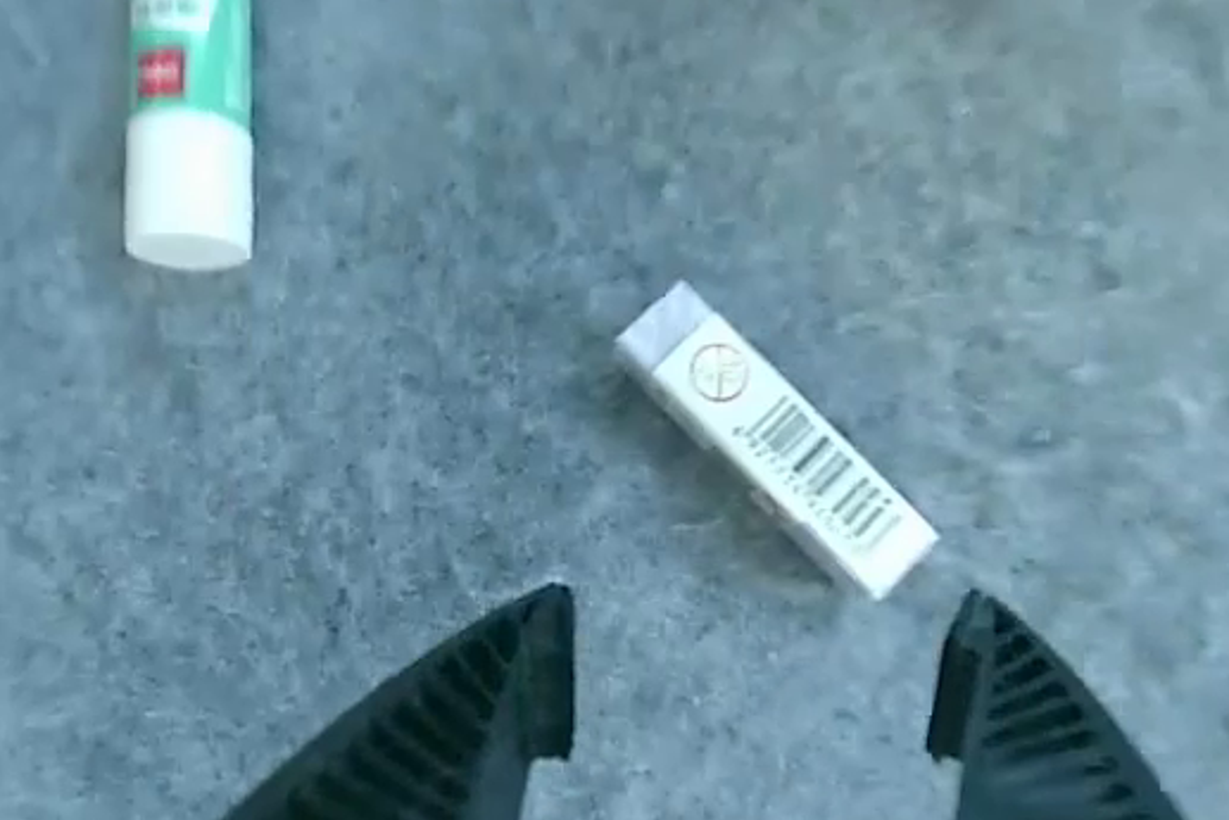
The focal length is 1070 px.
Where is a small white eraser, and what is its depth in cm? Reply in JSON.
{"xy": [776, 443], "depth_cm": 17.2}
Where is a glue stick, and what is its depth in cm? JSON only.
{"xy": [188, 55], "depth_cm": 17.7}
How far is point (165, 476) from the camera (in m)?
0.18
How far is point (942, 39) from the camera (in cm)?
20.8
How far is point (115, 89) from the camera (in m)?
0.20
